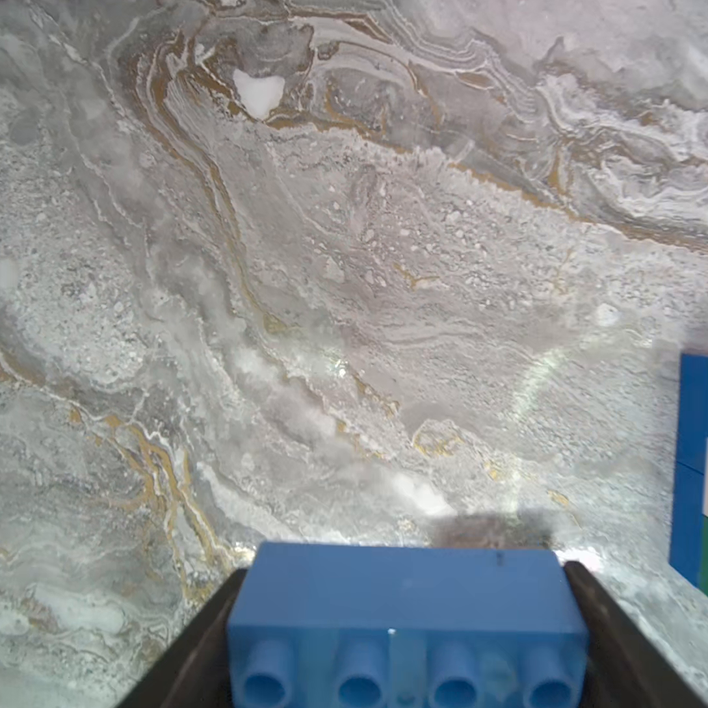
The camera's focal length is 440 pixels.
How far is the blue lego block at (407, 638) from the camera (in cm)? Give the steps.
Actual span ≈ 6.0 cm
Edges: (227, 638), (587, 638)
Span in the image = 587 - 227 = 360 px
Depth = focal length · actual span / span in the image = 440 · 6.0 / 360 = 7.3 cm
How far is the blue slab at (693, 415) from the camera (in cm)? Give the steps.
Actual span ≈ 4.8 cm
Edges: (691, 468), (697, 355)
Span in the image = √((697 - 691)² + (468 - 355)²) = 113 px
Depth = focal length · actual span / span in the image = 440 · 4.8 / 113 = 18.7 cm
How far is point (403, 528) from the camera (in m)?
0.197
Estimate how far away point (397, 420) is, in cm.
19.5
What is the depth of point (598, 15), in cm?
19.4
